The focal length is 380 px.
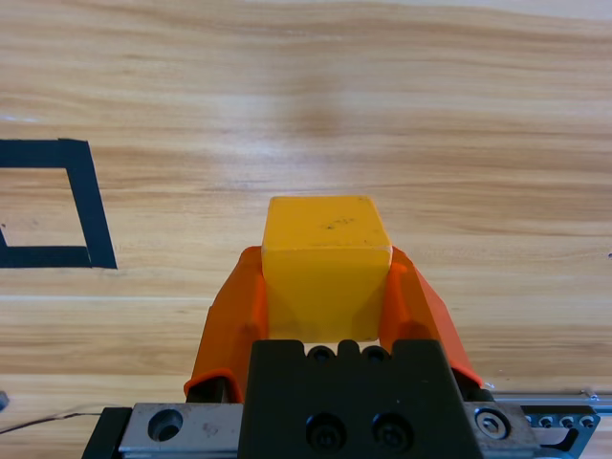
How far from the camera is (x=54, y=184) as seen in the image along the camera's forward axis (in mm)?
266

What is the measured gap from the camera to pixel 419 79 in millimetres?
237

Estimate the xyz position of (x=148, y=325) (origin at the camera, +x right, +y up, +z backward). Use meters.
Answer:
(-0.138, -0.077, -0.327)

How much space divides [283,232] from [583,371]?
39.0 centimetres

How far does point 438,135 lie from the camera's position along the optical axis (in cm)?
25.4

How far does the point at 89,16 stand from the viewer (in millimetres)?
218

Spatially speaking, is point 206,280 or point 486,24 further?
point 206,280

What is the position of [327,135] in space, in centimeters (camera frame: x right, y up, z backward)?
(1.5, 6.9, -25.3)

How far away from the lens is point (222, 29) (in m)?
0.222

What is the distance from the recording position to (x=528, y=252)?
299mm

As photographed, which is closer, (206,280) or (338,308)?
(338,308)

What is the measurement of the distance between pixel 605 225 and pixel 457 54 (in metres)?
0.183

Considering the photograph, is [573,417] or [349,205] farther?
[573,417]

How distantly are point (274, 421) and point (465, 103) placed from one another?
0.795ft

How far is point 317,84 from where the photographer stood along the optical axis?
0.238m

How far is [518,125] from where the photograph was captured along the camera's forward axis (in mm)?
252

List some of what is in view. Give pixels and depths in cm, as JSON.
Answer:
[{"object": "yellow cube", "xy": [326, 265], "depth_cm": 11.9}]

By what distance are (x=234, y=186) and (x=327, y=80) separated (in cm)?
9.6
